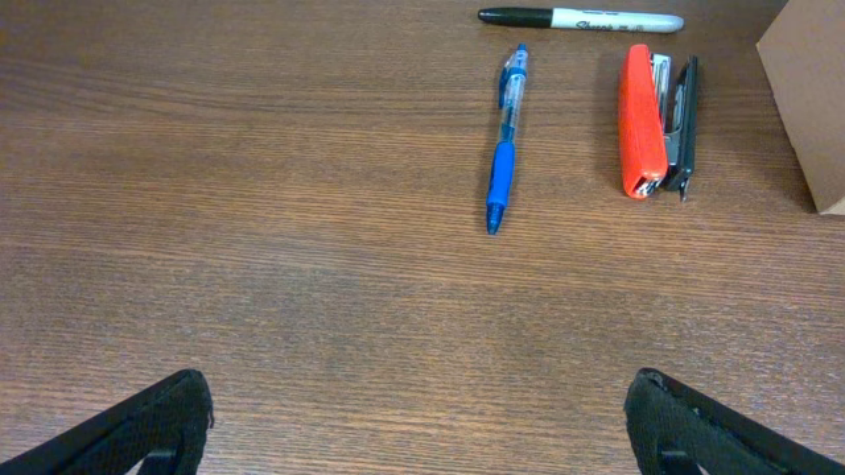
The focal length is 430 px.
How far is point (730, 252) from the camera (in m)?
0.215
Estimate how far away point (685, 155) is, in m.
0.224
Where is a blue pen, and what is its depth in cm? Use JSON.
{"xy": [511, 81], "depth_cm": 26.7}
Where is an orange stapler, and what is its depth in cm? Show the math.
Location: (658, 149)
Endpoints: (620, 121), (695, 123)
Size in the image = √((695 − 620)² + (123 − 121)²) = 75 px
Physical size ≈ 4.0 cm
Depth = focal length × physical size ÷ size in the image = 430 × 4.0 ÷ 75 = 22.9 cm
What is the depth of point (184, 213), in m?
0.245
